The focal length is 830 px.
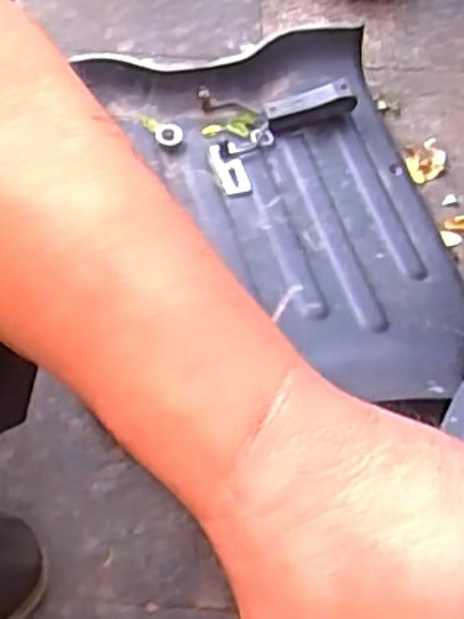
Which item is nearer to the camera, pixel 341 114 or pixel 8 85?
pixel 8 85

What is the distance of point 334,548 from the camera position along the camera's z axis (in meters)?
0.210

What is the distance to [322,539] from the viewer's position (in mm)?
210

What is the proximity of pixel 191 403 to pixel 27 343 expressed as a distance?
0.172ft

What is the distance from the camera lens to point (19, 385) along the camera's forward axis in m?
0.330

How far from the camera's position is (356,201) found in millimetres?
854

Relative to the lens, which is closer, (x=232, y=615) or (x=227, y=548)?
(x=227, y=548)

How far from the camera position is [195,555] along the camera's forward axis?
68.5 centimetres

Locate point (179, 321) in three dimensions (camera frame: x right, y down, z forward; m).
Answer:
(-0.014, 0.003, 0.217)

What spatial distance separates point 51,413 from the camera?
2.366 ft

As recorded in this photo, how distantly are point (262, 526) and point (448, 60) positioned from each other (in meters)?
0.926

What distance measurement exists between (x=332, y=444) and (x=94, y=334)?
0.067 m

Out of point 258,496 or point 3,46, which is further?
point 3,46

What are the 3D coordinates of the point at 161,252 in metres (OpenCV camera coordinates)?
(-0.019, -0.016, 0.223)

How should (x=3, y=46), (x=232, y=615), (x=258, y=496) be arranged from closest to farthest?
(x=258, y=496) → (x=3, y=46) → (x=232, y=615)

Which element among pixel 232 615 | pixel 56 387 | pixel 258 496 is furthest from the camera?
pixel 56 387

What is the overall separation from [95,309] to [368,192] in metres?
0.676

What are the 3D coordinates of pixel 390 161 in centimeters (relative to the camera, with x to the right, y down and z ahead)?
(16.7, -15.8, 89.5)

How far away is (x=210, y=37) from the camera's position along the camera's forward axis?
1.003m

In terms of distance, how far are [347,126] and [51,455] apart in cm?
46.4

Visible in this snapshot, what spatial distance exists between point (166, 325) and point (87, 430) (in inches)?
20.70

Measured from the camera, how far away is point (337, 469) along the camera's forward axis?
0.216 m

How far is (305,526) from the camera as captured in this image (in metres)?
0.212
